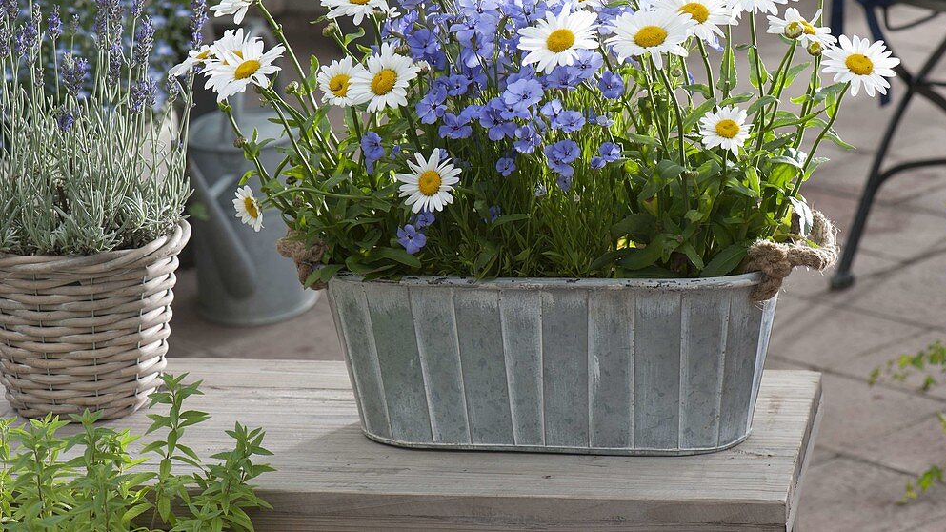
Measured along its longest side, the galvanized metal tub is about 0.35 m.
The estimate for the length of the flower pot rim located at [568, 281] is 0.35 m.
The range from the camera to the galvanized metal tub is 1.74 m.
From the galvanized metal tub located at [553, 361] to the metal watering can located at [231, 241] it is 1.36 m.
